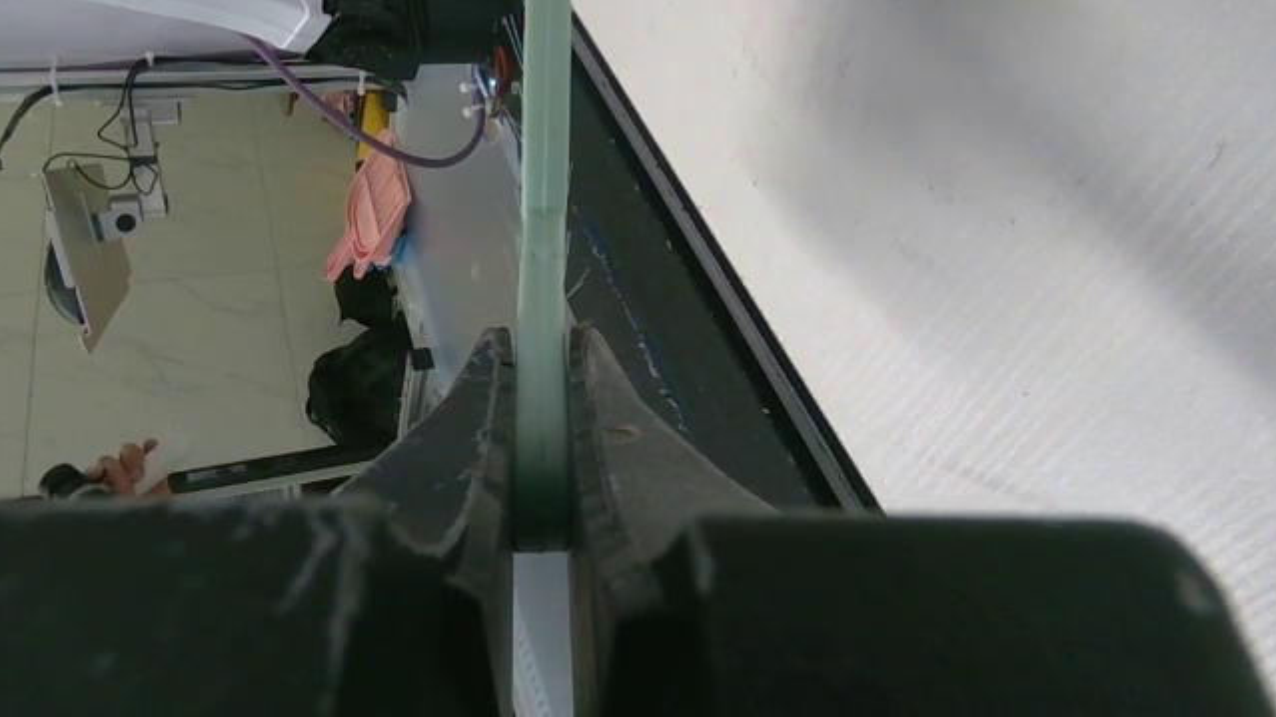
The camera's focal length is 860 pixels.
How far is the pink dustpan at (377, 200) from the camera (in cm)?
111.1
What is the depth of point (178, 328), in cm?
295.3
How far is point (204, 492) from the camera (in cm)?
264.4
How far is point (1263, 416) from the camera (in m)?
0.193
